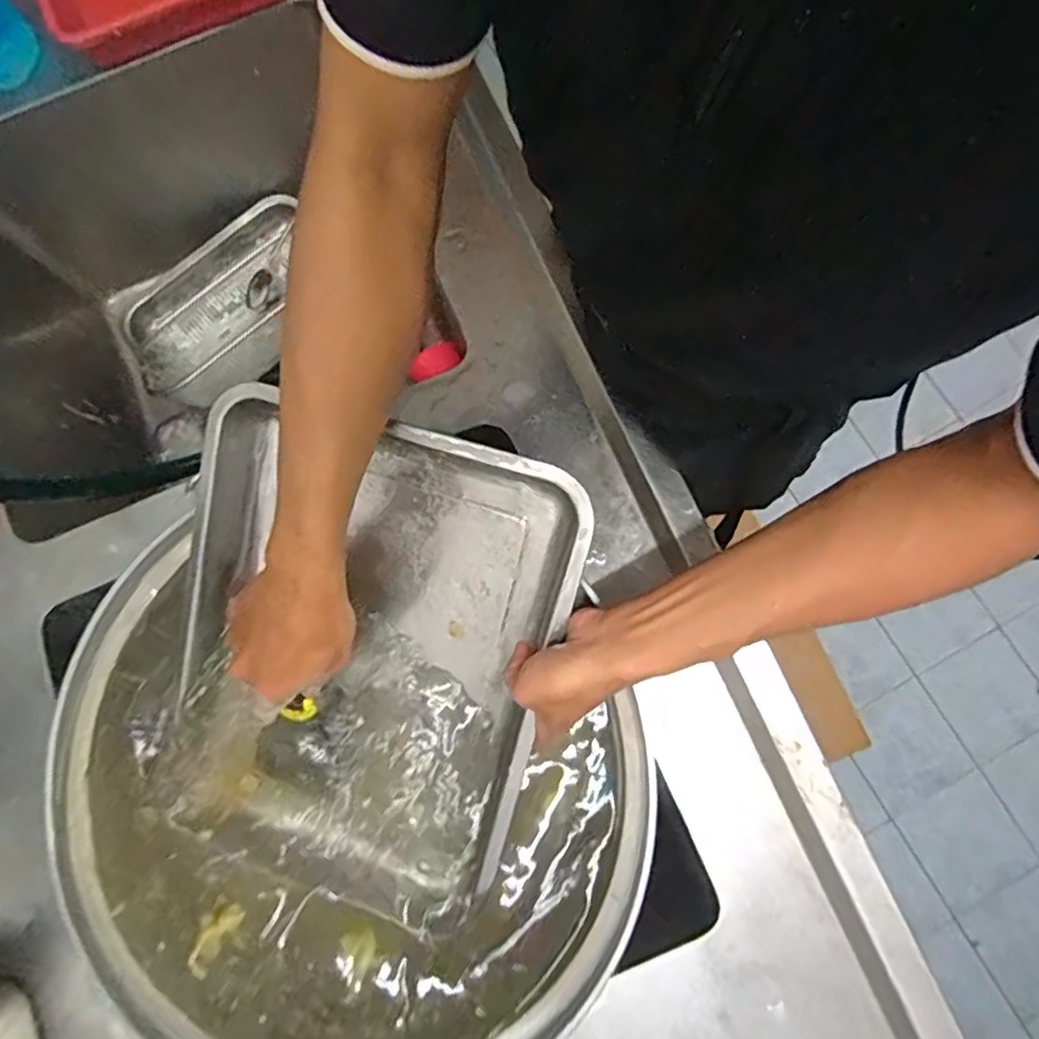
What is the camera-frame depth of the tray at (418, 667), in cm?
49.1
